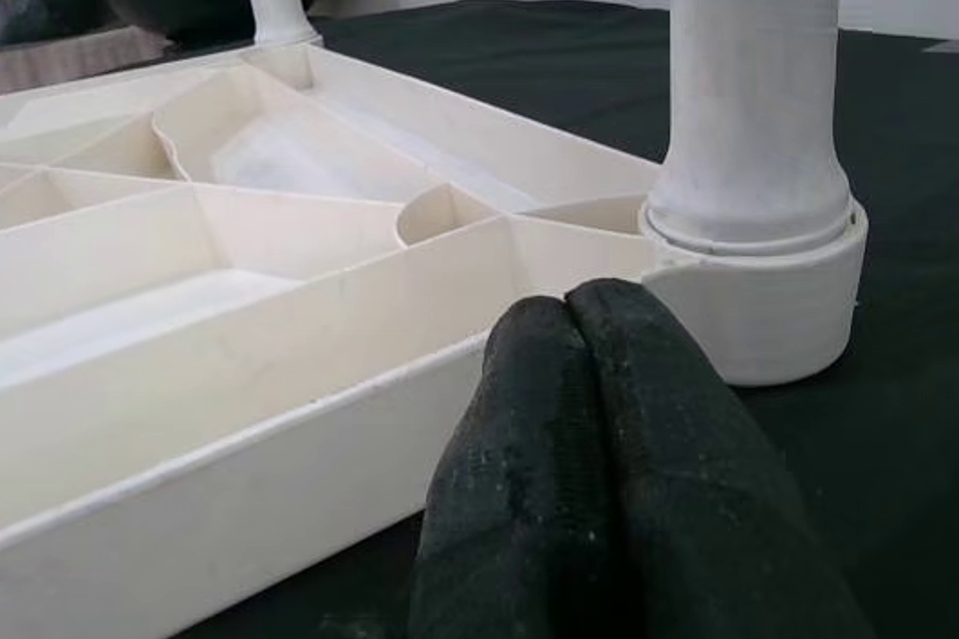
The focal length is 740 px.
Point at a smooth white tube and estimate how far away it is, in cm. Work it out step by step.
Position in the image: (752, 183)
Opposite edges: (673, 66), (835, 63)
Size in the image = √((835 − 673)² + (66 − 63)²) = 162 px
Real size ≈ 3.7 cm
Depth = focal length × real size / size in the image = 740 × 3.7 / 162 = 16.9 cm
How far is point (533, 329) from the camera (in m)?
0.08
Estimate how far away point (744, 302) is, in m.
0.18
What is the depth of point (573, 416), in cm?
6.7
